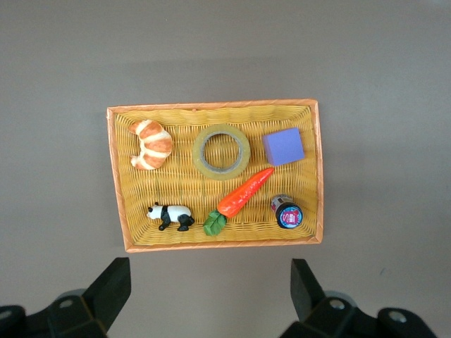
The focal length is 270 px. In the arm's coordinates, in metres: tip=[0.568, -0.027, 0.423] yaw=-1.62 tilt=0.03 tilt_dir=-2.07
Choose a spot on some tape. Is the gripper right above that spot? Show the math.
Tape: at (220, 174)
Spot straight below the gripper: (218, 181)
Gap right in the image ≈ 0.004 m
Gap up in the image ≈ 0.021 m
Image right, in the arm's axes = (cos(yaw), sin(yaw)) = (cos(-1.62), sin(-1.62)) = (-0.049, -0.999)
Image up, in the arm's axes = (-sin(yaw), cos(yaw)) = (0.999, -0.049)
Move = gap right × image right + gap up × image up = 0.004 × (-0.049, -0.999) + 0.021 × (0.999, -0.049) = (0.021, -0.005) m
Goal = tip + move = (0.568, -0.027) + (0.021, -0.005) = (0.589, -0.032) m
Length of the move = √(0.021² + (-0.005)²) = 0.022 m
Lined up (within 0.02 m)? 0.022 ≥ 0.02, so no
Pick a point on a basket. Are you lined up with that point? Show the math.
Basket: at (174, 184)
Spot straight below the gripper: (218, 181)
Gap right in the image ≈ -0.094 m
Gap up in the image ≈ -0.005 m
Image right, in the arm's axes = (cos(yaw), sin(yaw)) = (cos(-1.62), sin(-1.62)) = (-0.049, -0.999)
Image up, in the arm's axes = (-sin(yaw), cos(yaw)) = (0.999, -0.049)
Move = gap right × image right + gap up × image up = -0.094 × (-0.049, -0.999) + (-0.005) × (0.999, -0.049) = (0.000, 0.094) m
Goal = tip + move = (0.568, -0.027) + (0.000, 0.094) = (0.568, 0.067) m
Length of the move = √(0.000² + 0.094²) = 0.094 m
Lined up (within 0.02 m)? 0.094 ≥ 0.02, so no
